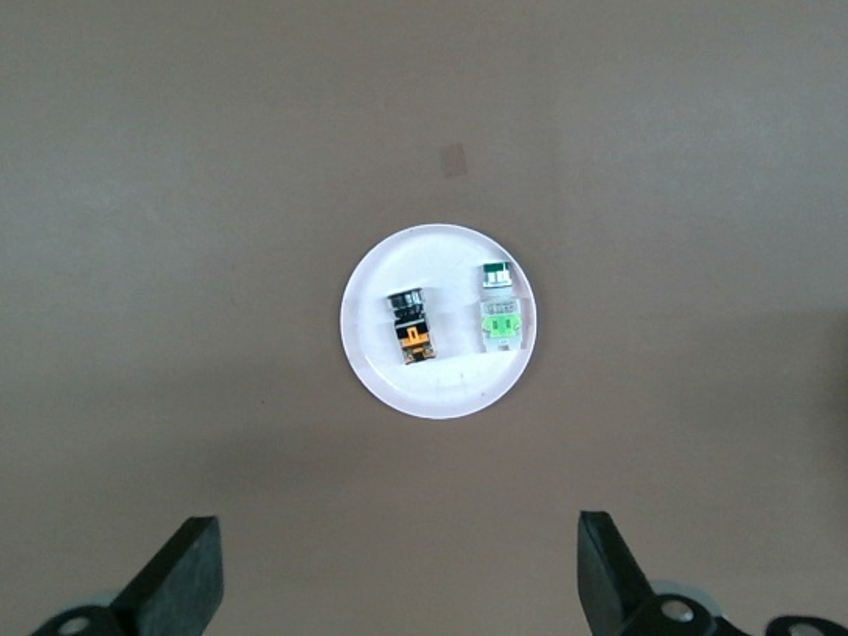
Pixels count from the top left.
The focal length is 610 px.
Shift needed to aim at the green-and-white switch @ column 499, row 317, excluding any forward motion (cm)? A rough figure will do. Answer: 6 cm right, 1 cm up
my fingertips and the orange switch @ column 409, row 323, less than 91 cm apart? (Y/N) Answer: Y
